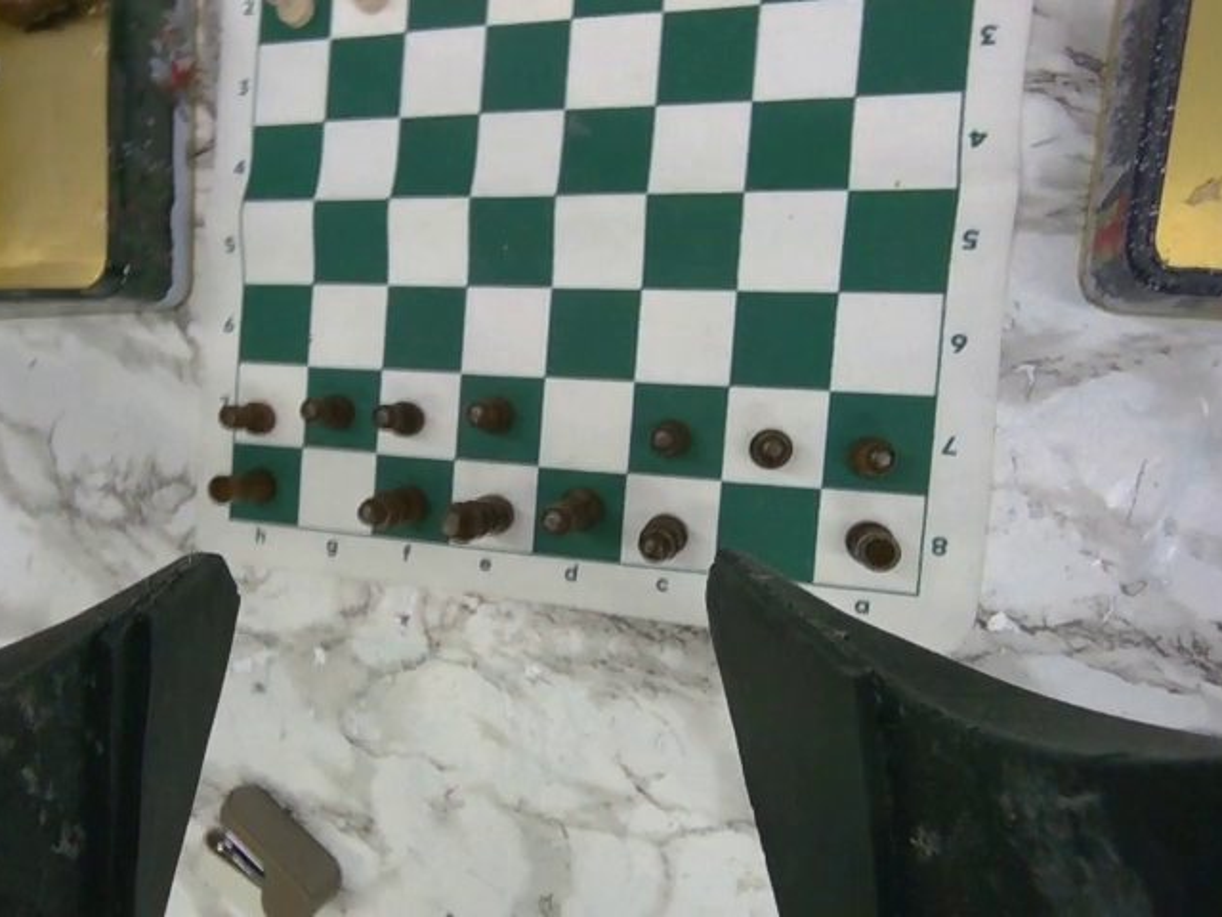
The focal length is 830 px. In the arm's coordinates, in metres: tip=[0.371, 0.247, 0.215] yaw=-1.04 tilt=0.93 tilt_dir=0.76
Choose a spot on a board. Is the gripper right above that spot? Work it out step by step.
Board: at (625, 214)
Going straight down, the gripper lands at: (629, 521)
Gap right in the image ≈ 0.001 m
Gap up in the image ≈ 0.124 m
Image right, in the arm's axes = (cos(yaw), sin(yaw)) = (cos(-1.04), sin(-1.04)) = (0.506, -0.862)
Image up, in the arm's axes = (-sin(yaw), cos(yaw)) = (0.862, 0.506)
Move = gap right · image right + gap up · image up = 0.001 · (0.506, -0.862) + 0.124 · (0.862, 0.506) = (0.107, 0.062) m
Goal = tip + move = (0.371, 0.247) + (0.107, 0.062) = (0.478, 0.309) m
Distance to move = √(0.107² + 0.062²) = 0.124 m
Lined up (within 0.02 m)? 0.124 ≥ 0.02, so no
